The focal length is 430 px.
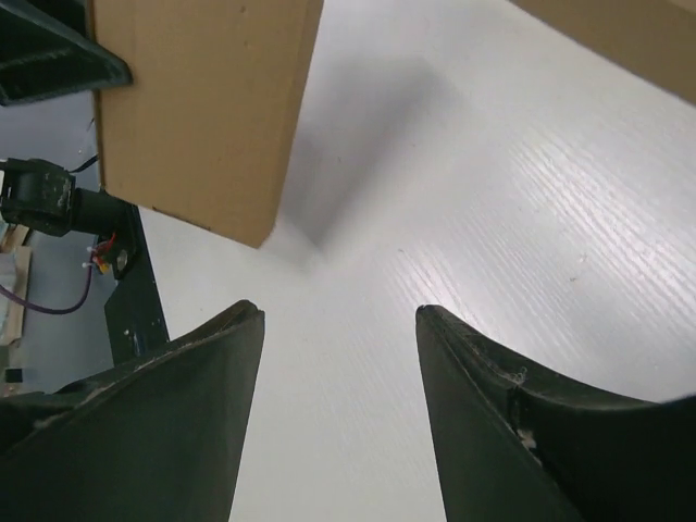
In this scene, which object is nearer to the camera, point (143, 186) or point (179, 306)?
point (143, 186)

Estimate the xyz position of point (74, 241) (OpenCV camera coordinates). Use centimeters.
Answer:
(-49.2, -2.9, 76.8)

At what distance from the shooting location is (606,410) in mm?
46

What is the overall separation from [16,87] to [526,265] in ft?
1.140

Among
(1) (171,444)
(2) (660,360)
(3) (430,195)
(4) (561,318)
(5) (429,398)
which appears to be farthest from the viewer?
(3) (430,195)

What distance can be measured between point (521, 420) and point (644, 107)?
0.236m

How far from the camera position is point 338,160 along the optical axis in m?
0.370

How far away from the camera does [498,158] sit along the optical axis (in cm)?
27.7

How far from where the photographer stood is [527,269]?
0.832ft

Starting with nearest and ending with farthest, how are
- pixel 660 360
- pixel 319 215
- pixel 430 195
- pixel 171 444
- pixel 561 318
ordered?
pixel 171 444, pixel 660 360, pixel 561 318, pixel 430 195, pixel 319 215

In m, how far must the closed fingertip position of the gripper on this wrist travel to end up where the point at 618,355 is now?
0.161

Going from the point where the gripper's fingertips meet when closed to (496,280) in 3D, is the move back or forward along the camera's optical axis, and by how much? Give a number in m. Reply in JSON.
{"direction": "forward", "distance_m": 0.115}

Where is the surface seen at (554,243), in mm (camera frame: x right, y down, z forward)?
(121, -9, 247)

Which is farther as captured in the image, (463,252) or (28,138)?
(28,138)

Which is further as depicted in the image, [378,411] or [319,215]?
[319,215]

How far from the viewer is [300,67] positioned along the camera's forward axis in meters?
0.261

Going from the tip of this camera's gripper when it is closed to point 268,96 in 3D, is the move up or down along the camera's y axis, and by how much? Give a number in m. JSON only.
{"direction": "up", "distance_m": 0.122}

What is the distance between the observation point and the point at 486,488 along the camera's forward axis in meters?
0.081

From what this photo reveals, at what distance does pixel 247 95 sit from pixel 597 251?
229mm

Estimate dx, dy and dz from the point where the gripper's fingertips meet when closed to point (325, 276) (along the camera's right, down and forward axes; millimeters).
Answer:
(-14, -3, 208)

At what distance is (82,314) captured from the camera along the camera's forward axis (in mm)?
687

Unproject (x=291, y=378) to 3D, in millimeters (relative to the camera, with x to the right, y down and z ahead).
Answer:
(-45, 103, 363)

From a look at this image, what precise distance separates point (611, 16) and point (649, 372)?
178 mm

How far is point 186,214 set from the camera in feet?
1.095

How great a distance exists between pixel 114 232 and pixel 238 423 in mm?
608

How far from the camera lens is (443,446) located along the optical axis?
0.113m

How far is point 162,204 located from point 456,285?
0.230 metres
